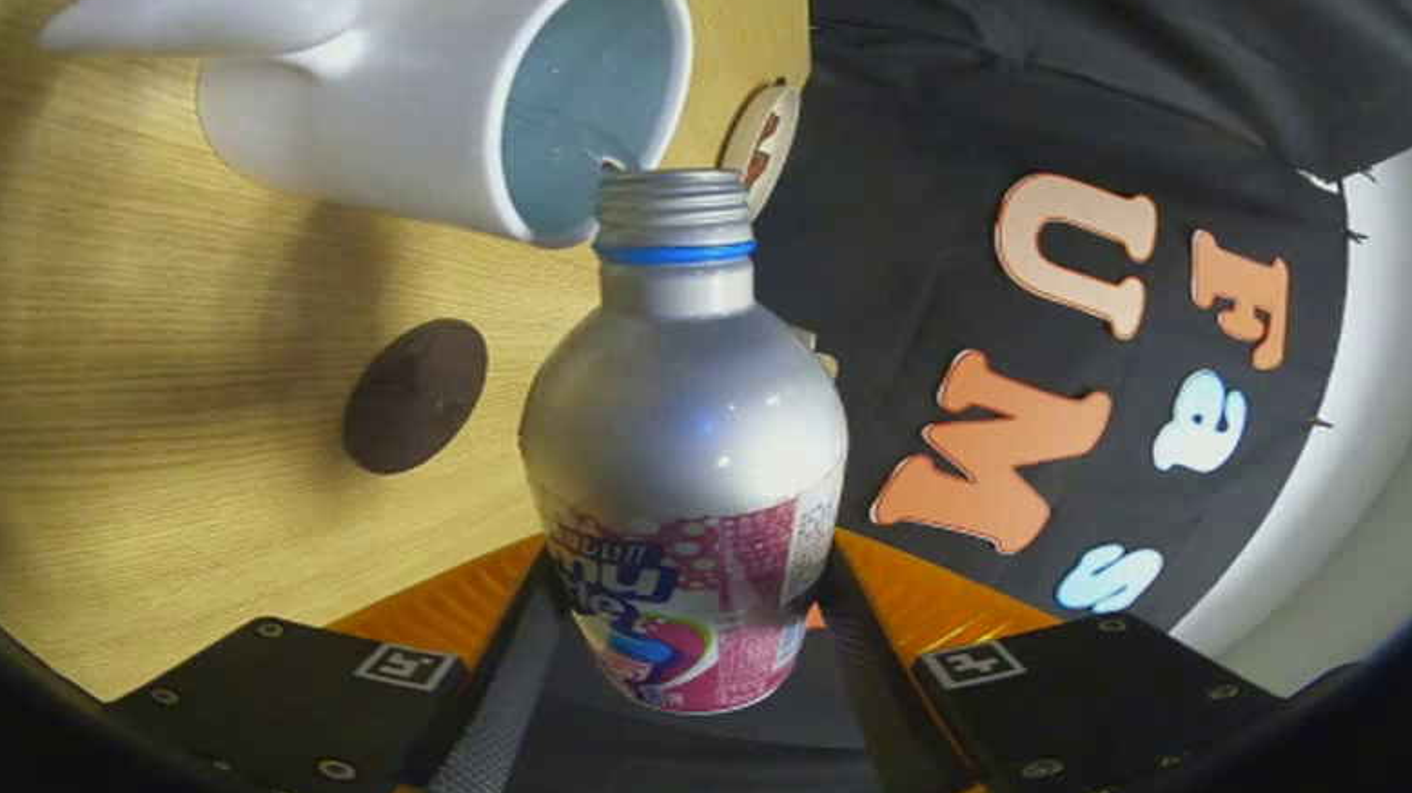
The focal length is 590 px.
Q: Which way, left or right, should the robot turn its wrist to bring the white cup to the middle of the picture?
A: Left
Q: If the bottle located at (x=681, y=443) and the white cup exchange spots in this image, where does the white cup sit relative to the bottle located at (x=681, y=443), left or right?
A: Right
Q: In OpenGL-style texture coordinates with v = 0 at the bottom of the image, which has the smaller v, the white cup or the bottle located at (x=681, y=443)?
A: The bottle
